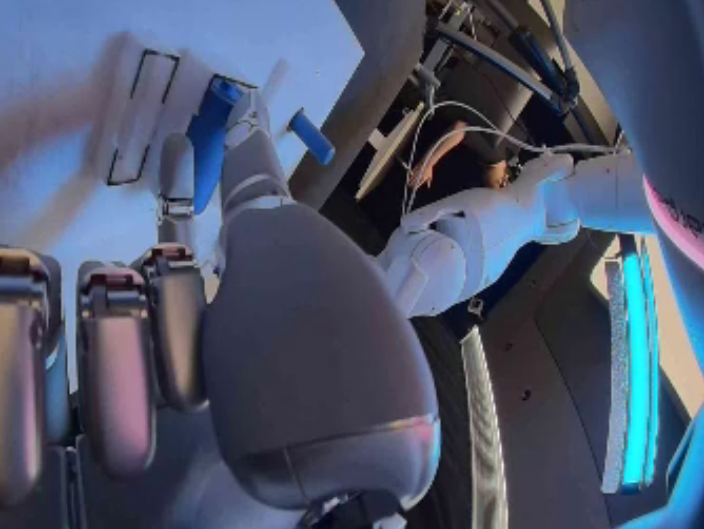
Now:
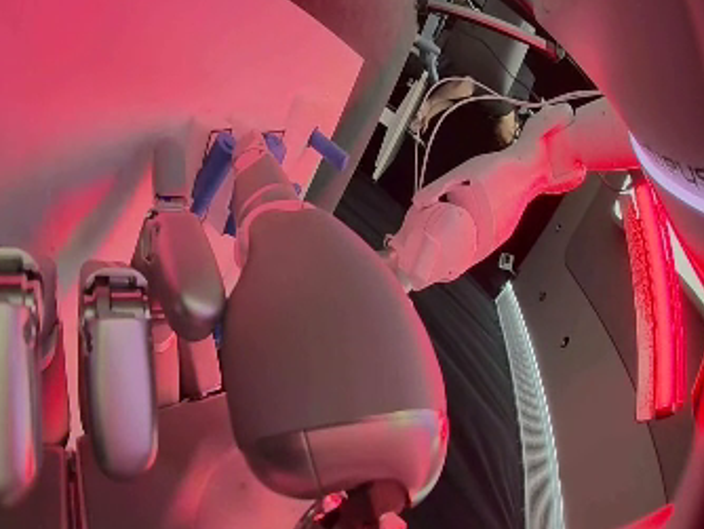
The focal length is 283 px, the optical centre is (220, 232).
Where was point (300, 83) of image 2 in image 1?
[289, 43]
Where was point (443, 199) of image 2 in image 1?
[433, 227]
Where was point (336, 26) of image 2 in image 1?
out of view
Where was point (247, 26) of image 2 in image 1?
out of view
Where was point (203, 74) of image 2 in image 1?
out of view
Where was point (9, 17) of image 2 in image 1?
out of view
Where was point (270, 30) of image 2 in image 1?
out of view
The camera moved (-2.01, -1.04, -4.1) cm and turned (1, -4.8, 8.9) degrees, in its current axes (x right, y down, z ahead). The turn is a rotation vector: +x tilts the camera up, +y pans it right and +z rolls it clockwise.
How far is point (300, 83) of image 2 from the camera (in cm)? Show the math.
In image 1: (289, 43)
Lens distortion: too large to triangulate
Estimated depth ≈ 21.4 cm
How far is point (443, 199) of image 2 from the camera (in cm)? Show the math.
In image 1: (433, 227)
Lens distortion: too large to triangulate
Estimated depth ≈ 35.0 cm
